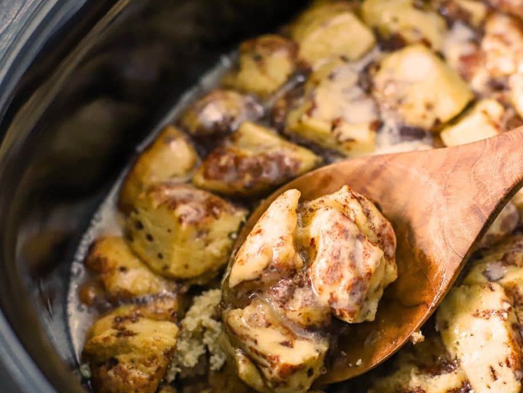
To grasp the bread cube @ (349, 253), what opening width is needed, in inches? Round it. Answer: 1
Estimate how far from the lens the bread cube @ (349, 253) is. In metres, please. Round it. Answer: 0.32
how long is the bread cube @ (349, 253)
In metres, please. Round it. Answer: 0.04
